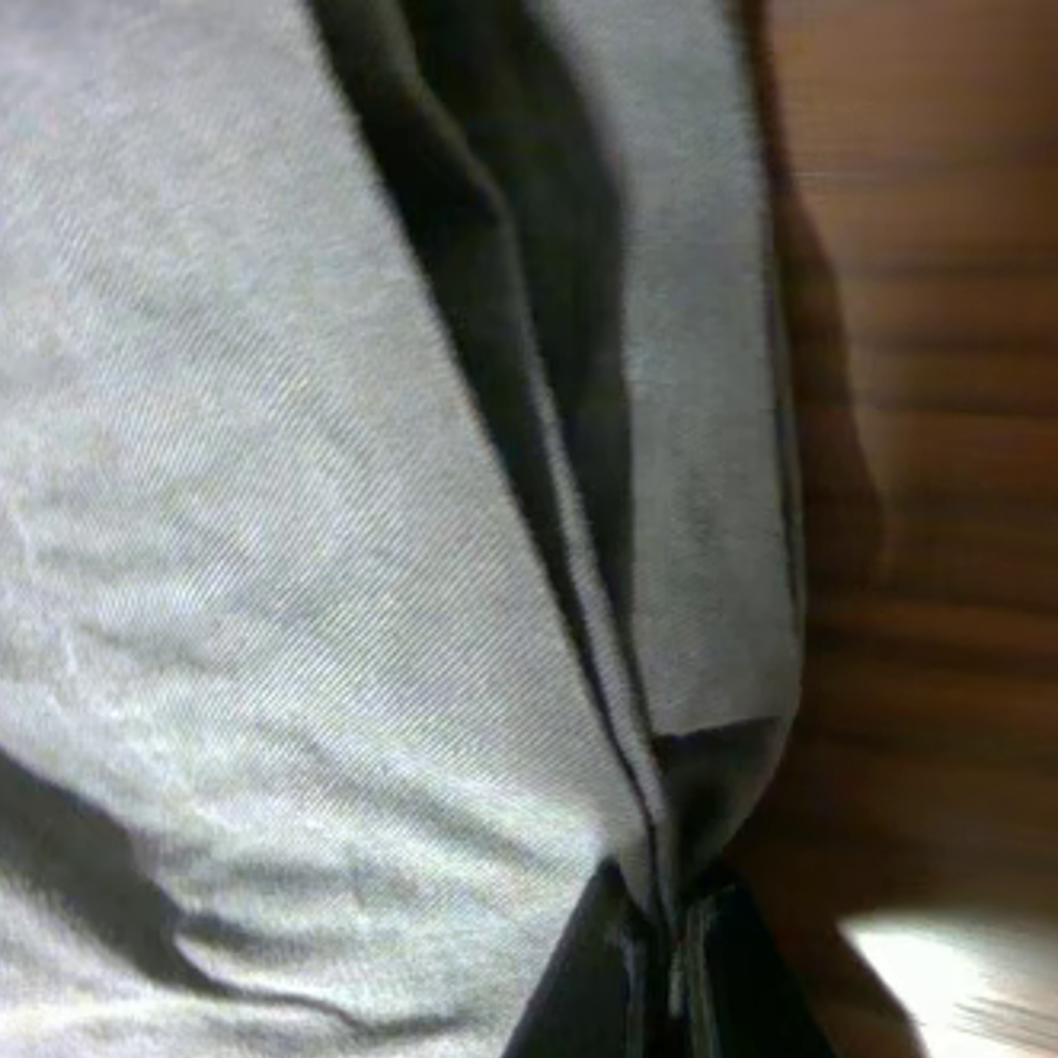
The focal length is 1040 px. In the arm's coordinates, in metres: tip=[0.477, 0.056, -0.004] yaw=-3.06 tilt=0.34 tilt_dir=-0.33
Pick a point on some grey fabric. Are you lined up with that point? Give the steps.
Grey fabric: pixel (672, 644)
Where the gripper would land: (678, 916)
Error right in the image ~ -0.001 m
Error up in the image ~ 0.029 m
Image right, in the arm's axes = (cos(yaw), sin(yaw)) = (cos(-3.06), sin(-3.06)) = (-0.997, -0.082)
Image up, in the arm's axes = (-sin(yaw), cos(yaw)) = (0.082, -0.997)
Move = error right * image right + error up * image up = -0.001 * (-0.997, -0.082) + 0.029 * (0.082, -0.997) = (0.003, -0.029) m
Target = tip + move = (0.477, 0.056) + (0.003, -0.029) = (0.480, 0.027) m
Distance to move = sqrt(0.003**2 + (-0.029)**2) = 0.029 m
Lined up (within 0.02 m)? 0.029 >= 0.02, so no
